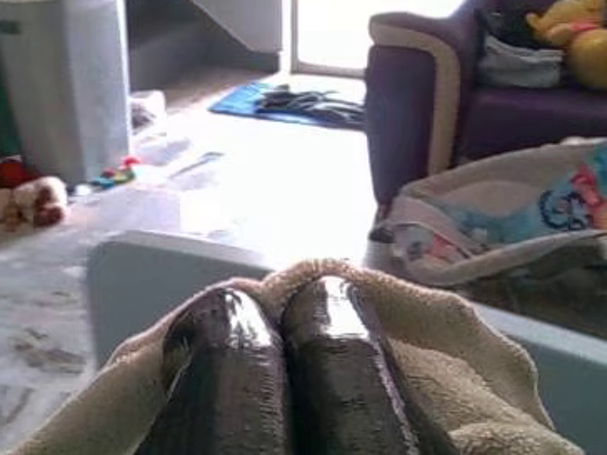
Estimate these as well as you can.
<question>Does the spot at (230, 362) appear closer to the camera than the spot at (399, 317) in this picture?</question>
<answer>yes</answer>
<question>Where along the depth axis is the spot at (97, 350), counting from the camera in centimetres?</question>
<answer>47.2cm</answer>
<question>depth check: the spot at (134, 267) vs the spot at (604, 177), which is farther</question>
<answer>the spot at (604, 177)</answer>
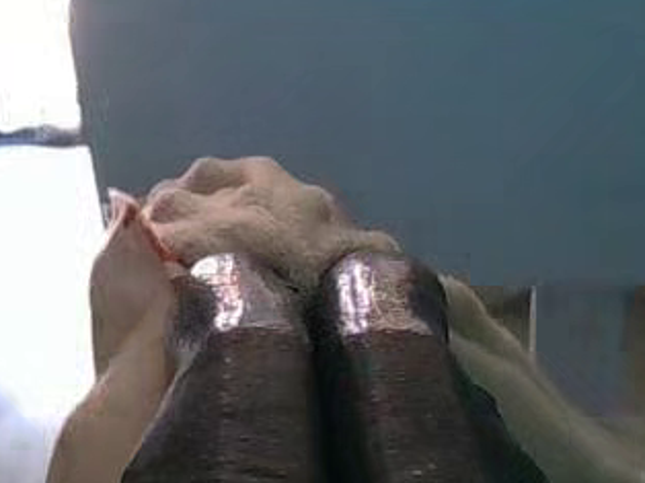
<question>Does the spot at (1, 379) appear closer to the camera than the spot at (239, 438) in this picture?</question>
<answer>no</answer>
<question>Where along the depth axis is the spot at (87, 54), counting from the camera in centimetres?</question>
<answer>41.6cm</answer>
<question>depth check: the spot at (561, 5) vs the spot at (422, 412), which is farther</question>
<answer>the spot at (561, 5)</answer>
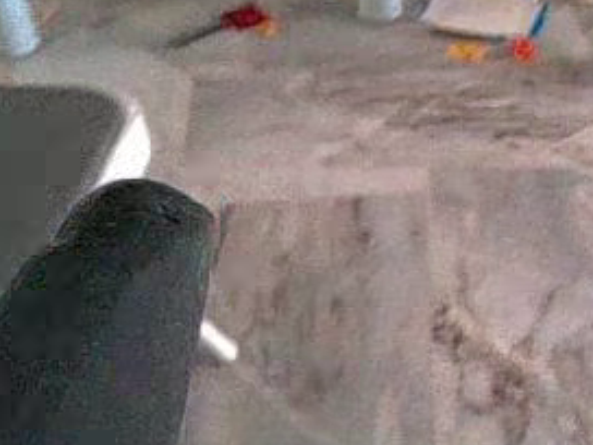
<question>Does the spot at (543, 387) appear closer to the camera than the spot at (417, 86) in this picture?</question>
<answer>yes</answer>
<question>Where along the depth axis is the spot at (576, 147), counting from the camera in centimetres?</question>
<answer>132.5cm</answer>
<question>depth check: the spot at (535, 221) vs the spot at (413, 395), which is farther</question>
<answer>the spot at (535, 221)</answer>
